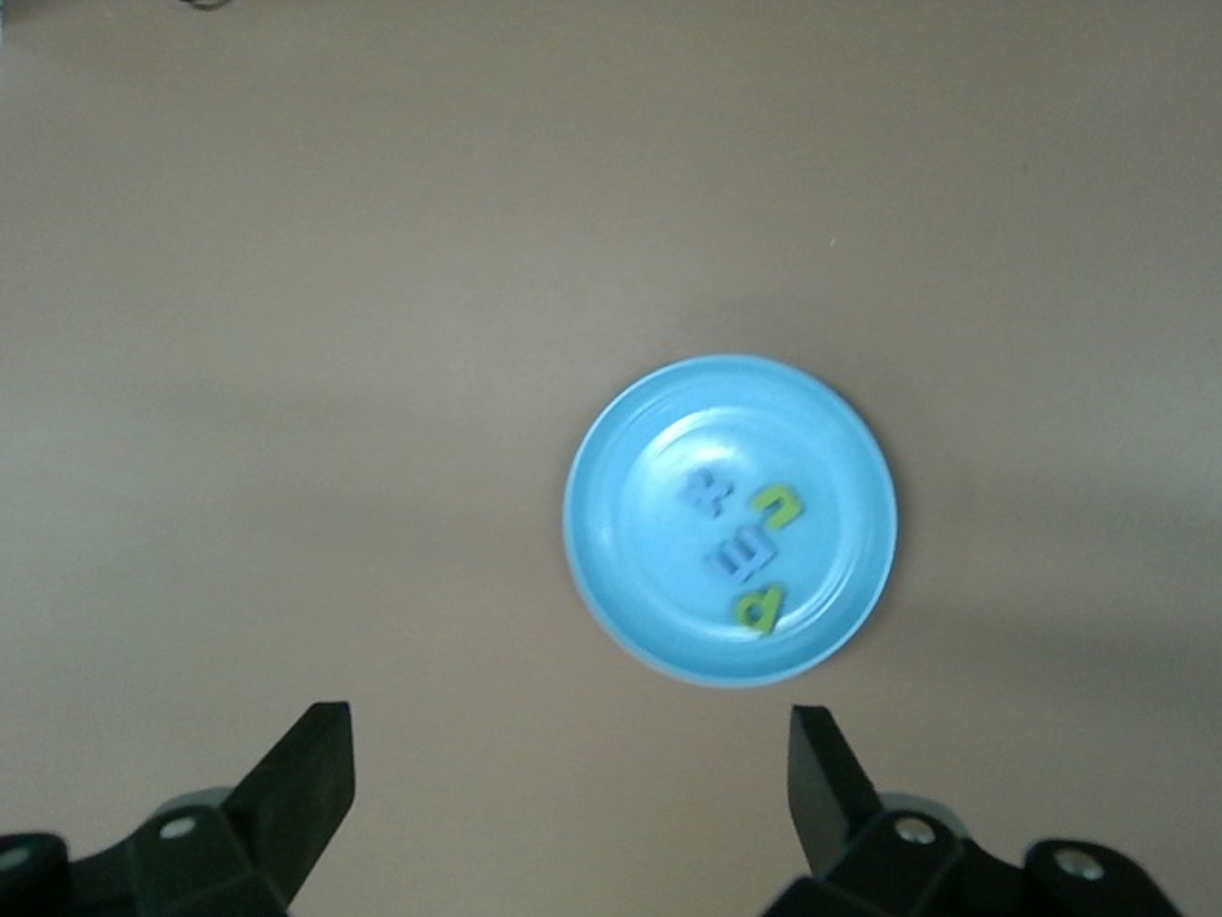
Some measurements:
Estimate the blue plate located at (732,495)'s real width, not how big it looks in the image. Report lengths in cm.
~20.0cm.
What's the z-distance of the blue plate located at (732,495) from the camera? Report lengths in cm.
~46.3cm.
